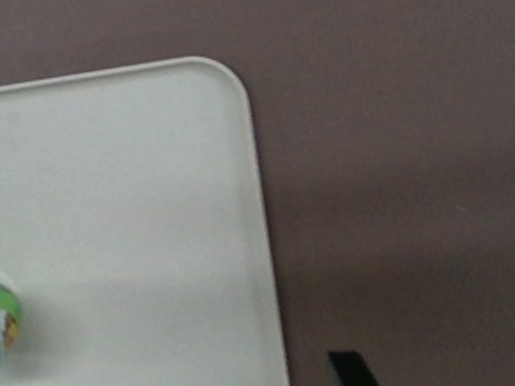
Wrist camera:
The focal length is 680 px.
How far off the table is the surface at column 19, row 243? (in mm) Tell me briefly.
It's 0 mm up.

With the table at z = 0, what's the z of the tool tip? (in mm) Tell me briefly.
The tips are 285 mm up.

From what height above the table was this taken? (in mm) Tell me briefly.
The camera is at 436 mm.

